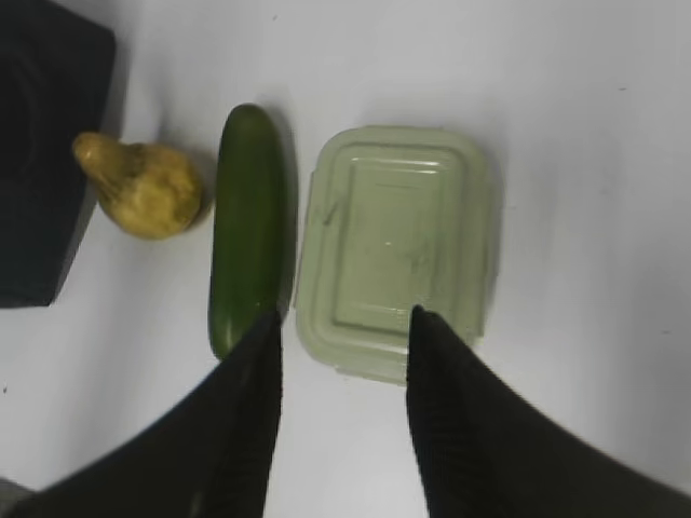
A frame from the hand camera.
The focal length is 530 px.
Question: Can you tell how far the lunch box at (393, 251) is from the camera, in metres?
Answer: Approximately 0.300 metres.

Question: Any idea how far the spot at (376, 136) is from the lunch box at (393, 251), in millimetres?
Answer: It comes to 71 millimetres.

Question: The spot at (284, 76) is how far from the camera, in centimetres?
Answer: Its depth is about 40.6 centimetres.

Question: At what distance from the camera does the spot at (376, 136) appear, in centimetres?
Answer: Looks like 31.7 centimetres.

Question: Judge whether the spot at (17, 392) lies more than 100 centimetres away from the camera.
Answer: No.

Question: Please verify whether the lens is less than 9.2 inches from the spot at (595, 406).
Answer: No.

